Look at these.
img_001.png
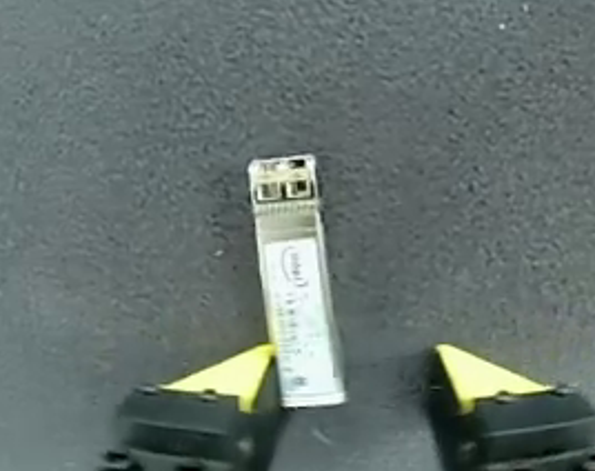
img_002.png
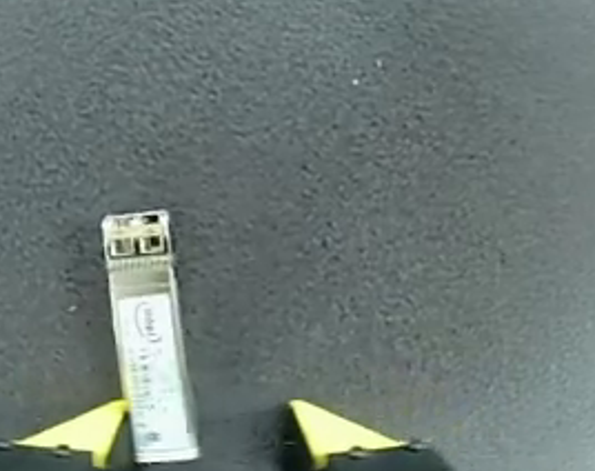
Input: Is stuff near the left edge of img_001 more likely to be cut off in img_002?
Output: yes
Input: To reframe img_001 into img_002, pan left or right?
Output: right
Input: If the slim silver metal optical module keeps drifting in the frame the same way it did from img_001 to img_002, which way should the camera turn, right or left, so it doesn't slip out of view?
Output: left
